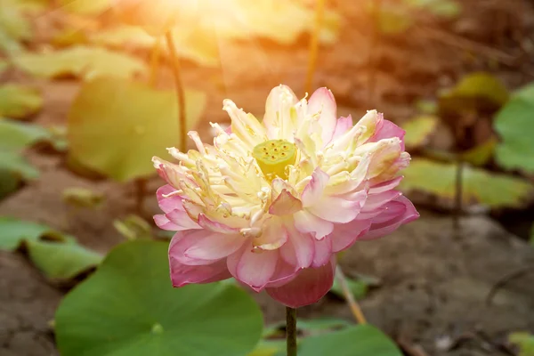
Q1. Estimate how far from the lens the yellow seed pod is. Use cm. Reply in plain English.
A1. I'd say 63.6 cm.

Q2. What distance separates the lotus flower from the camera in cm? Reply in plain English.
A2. 59.3 cm from the camera.

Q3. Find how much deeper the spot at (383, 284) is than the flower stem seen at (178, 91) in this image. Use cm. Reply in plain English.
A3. The spot at (383, 284) sits 20.0 cm further back.

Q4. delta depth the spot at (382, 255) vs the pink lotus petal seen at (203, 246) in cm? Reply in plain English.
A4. by 74.2 cm

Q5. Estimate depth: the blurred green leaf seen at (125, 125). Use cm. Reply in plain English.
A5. Close to 119.8 cm.

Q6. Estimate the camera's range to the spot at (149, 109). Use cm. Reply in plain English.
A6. 120.0 cm from the camera.

